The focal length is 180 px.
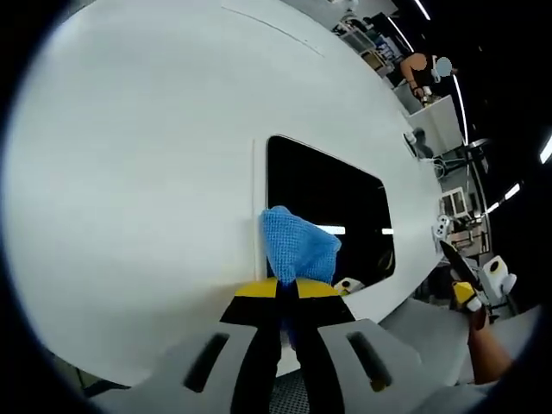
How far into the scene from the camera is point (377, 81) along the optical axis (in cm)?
74.7

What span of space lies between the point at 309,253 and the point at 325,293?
0.135 ft

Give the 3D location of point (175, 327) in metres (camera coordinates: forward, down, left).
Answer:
(0.087, 0.085, 0.074)

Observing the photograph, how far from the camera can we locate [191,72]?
0.143 m

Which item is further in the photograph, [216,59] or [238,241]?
[216,59]

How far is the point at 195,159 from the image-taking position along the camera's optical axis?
12.9 cm

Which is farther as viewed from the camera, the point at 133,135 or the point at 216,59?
the point at 216,59

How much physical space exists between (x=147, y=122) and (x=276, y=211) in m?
0.133

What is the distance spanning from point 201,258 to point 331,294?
8.8 centimetres

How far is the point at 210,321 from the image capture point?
0.102 m

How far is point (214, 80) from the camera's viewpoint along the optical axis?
15.7 cm

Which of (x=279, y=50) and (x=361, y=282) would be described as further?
(x=279, y=50)

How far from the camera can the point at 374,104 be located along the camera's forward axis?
1.523ft

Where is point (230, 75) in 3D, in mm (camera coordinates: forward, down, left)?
(172, -152, 63)

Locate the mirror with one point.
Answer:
[331,202]

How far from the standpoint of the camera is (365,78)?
56.6 cm

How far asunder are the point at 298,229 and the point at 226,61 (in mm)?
223

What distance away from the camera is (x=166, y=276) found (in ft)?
0.317

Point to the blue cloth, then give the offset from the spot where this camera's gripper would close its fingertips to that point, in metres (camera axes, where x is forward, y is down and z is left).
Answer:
(298, 246), offset (0.000, -0.021, -0.013)
